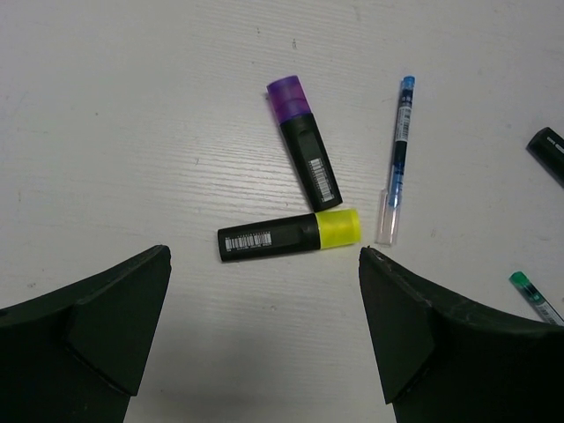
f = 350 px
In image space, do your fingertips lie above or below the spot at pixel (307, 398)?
Above

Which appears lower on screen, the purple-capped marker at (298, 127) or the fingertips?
The fingertips

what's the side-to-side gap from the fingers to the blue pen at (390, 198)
Right 3.8 in

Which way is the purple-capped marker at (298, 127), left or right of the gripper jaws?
Right

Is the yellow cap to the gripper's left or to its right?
Right

